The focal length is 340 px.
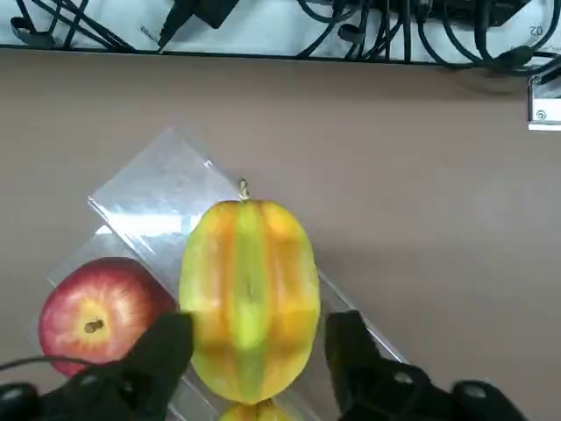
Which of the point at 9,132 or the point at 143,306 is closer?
the point at 143,306

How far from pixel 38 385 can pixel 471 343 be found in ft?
1.50

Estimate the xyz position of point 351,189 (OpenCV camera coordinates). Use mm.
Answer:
(75, -27, 369)

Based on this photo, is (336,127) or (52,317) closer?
(52,317)

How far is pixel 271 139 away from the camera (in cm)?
36.7

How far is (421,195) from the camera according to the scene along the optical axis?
373mm

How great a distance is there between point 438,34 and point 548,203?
0.23 meters

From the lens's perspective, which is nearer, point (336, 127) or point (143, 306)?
point (143, 306)

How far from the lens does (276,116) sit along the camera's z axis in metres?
0.37

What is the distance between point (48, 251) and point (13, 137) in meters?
0.13

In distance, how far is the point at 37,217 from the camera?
0.35m

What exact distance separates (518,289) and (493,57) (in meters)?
0.27

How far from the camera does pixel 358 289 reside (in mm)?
364

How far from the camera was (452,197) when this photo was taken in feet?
1.23

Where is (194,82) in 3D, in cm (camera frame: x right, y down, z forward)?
(-9.6, -14.3, 36.6)

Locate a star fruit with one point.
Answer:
[250,299]

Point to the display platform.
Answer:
[159,197]

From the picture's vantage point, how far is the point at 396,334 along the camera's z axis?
0.36 metres

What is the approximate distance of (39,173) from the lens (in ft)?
1.16

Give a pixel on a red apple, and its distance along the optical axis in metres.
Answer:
(101, 318), 0.199 metres
